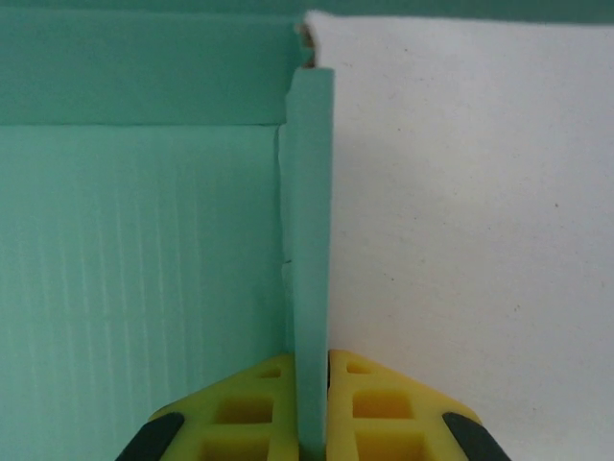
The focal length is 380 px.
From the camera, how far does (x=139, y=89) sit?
83 millimetres

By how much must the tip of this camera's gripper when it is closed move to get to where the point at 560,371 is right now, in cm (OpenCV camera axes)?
(6.4, 0.1, 0.2)

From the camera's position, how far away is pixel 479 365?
0.313ft

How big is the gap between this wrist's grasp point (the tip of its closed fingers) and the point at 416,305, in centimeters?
3.1

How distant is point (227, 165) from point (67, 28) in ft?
0.138

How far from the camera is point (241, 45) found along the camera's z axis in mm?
80

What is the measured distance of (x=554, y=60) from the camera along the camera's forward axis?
0.090 m

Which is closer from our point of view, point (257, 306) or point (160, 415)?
point (160, 415)

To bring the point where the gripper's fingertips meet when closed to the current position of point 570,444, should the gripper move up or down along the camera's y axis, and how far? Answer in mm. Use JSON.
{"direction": "down", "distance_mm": 20}

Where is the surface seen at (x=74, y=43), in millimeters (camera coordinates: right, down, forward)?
(-49, -39, 78)

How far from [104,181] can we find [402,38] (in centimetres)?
7.8

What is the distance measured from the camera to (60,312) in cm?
9.1

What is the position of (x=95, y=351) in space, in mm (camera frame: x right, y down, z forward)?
(-53, 30, 92)

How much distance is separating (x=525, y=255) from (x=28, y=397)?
130 mm

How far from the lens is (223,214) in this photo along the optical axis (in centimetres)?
8.9

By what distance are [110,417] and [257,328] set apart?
4.4cm

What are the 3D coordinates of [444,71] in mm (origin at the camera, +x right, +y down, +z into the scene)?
(33, -38, 90)

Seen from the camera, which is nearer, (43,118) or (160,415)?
(160,415)

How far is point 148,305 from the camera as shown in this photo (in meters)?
0.091

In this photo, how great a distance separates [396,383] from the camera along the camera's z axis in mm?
73

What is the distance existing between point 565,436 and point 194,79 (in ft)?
0.416

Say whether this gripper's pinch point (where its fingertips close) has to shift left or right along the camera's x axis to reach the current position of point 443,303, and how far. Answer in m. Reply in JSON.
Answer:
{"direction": "right", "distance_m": 0.033}

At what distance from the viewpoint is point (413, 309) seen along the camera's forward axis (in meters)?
0.094

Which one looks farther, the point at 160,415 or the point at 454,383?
the point at 454,383

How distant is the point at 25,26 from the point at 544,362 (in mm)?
142
